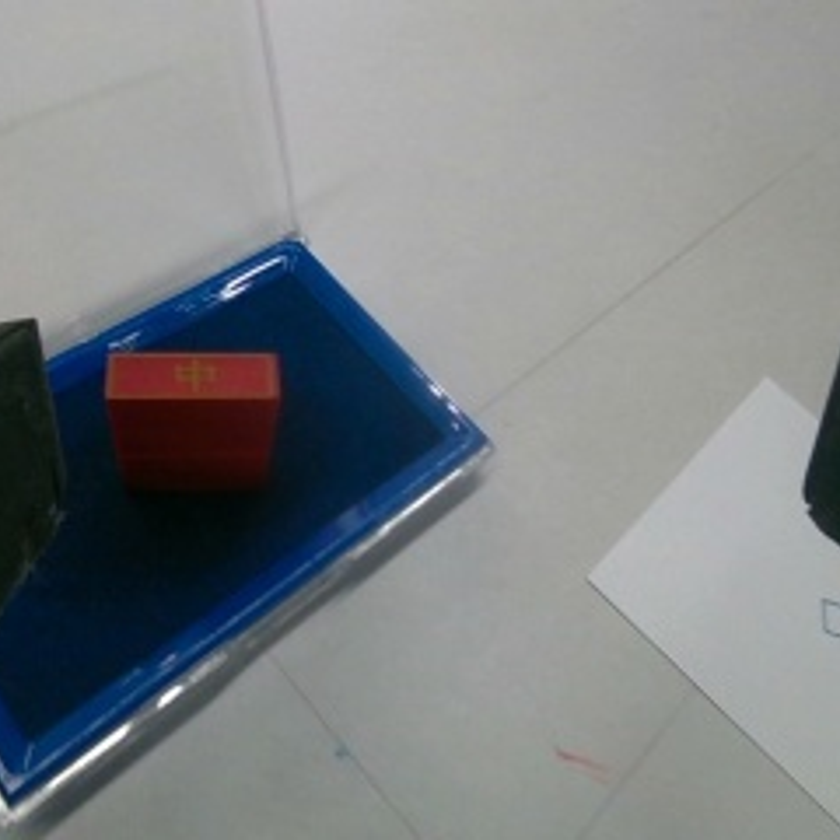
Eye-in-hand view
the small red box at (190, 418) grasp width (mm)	32
